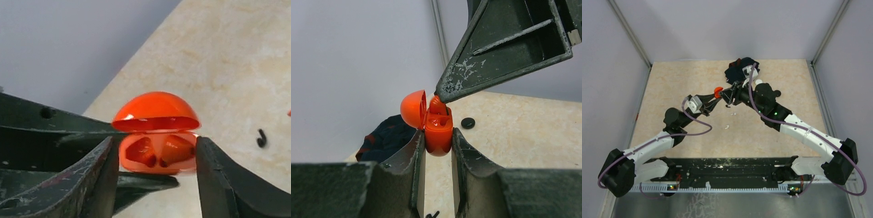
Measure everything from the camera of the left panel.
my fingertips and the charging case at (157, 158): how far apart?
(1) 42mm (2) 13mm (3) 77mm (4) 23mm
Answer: 2
